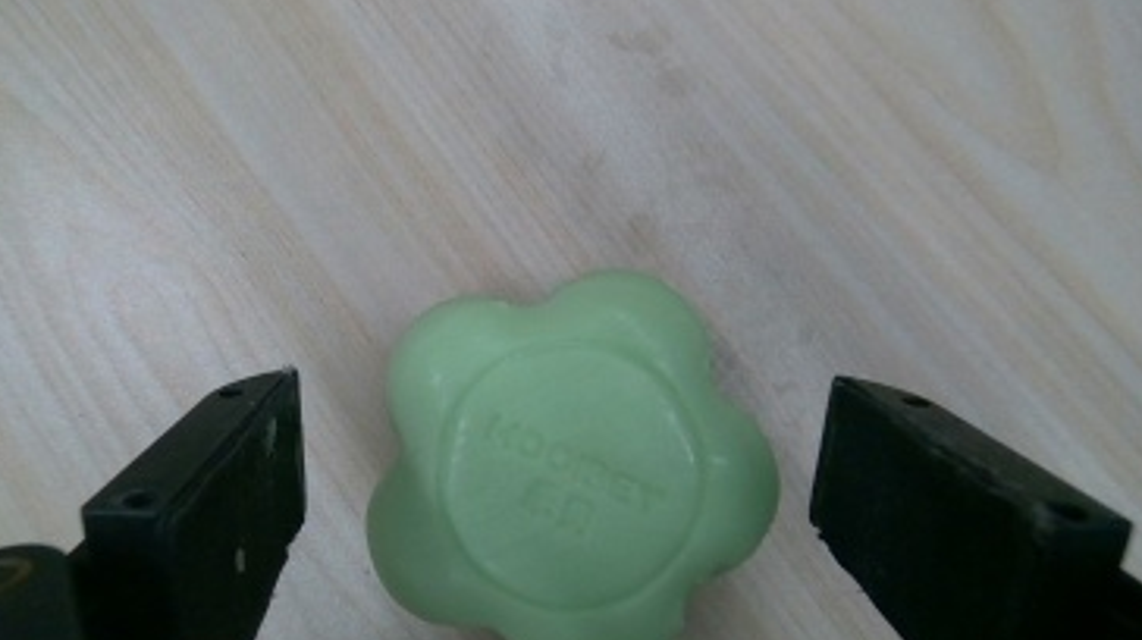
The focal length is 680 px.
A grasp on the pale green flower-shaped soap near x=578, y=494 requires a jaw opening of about 2.4 in.
